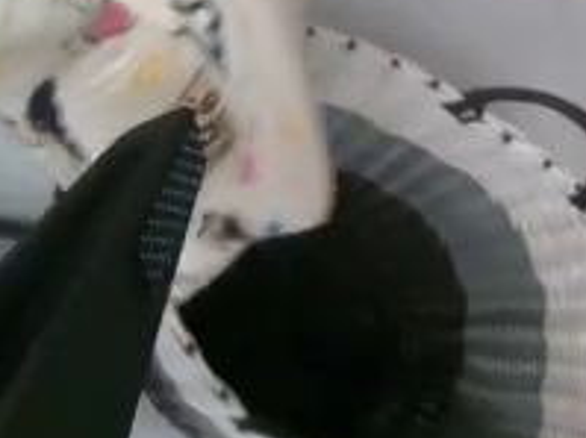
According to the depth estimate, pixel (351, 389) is 44.7 inches from the camera.
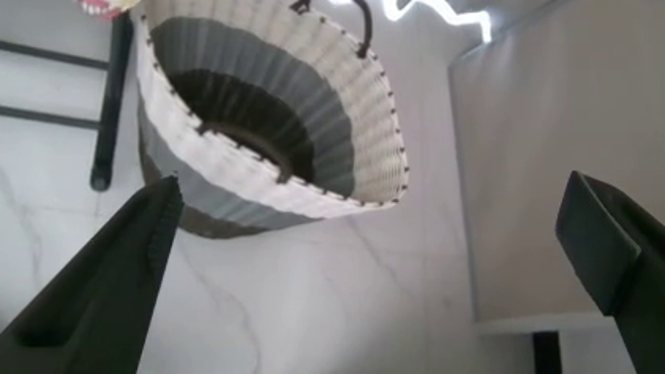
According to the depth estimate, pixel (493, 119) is 56.6 inches from the camera.
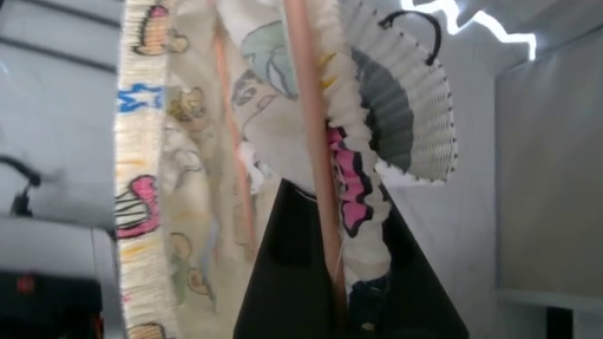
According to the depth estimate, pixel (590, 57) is 46.0 inches from the camera.
